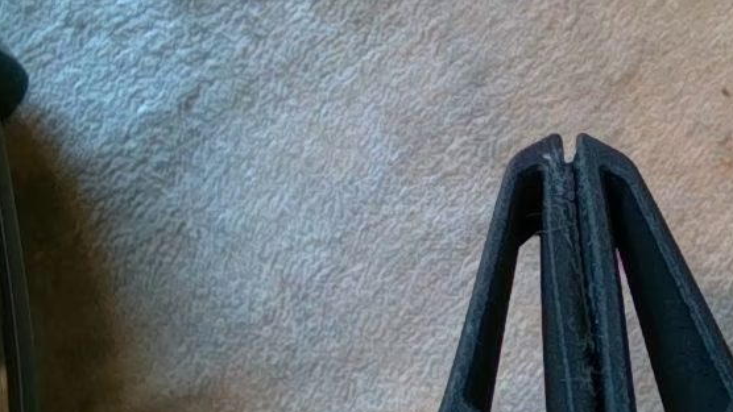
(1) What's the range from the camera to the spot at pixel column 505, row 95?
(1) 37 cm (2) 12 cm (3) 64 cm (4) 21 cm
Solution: 3
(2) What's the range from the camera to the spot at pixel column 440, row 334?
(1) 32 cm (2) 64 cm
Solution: 2
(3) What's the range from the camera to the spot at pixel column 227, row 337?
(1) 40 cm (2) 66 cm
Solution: 2
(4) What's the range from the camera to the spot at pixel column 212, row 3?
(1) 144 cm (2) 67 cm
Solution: 2
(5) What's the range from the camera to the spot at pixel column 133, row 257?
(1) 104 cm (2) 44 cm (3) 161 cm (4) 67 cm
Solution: 4
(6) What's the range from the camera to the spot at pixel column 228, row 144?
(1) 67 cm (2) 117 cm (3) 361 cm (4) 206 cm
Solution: 1
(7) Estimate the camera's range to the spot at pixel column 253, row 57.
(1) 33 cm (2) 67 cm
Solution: 2
